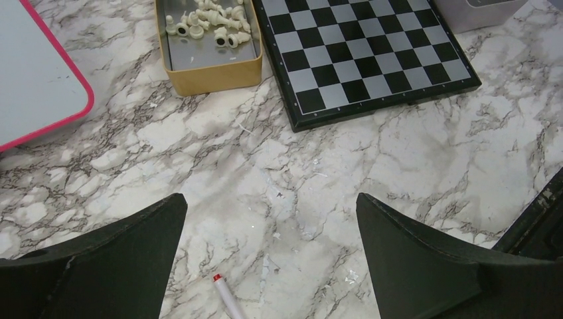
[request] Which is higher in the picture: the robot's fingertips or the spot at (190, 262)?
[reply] The robot's fingertips.
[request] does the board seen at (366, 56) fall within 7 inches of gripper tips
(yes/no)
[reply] No.
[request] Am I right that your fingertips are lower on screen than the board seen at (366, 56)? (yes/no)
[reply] Yes.
